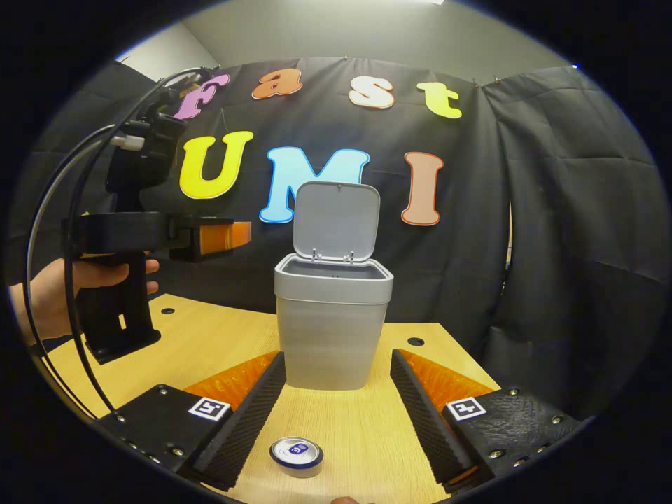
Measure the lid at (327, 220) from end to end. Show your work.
Real size ≈ 19.0 cm
Edge pixels: (294, 217), (377, 225)
Size in the image = sqrt((377 - 294)^2 + (225 - 217)^2) = 83 px
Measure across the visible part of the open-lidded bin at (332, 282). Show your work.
Real size ≈ 18.0 cm
Edge pixels: (274, 285), (391, 285)
Size in the image = 391 - 274 = 117 px
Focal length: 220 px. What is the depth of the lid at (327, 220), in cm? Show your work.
Depth = focal length * real size / size in the image = 220 * 19.0 / 83 = 50.4 cm
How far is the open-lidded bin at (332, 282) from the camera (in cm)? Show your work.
Depth = focal length * real size / size in the image = 220 * 18.0 / 117 = 33.8 cm
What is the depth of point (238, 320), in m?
0.611
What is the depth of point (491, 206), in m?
0.675
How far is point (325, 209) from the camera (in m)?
0.485
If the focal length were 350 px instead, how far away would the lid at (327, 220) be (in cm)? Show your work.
Depth = focal length * real size / size in the image = 350 * 19.0 / 83 = 80.1 cm
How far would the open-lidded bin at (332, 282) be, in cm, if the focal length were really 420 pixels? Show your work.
Depth = focal length * real size / size in the image = 420 * 18.0 / 117 = 64.6 cm
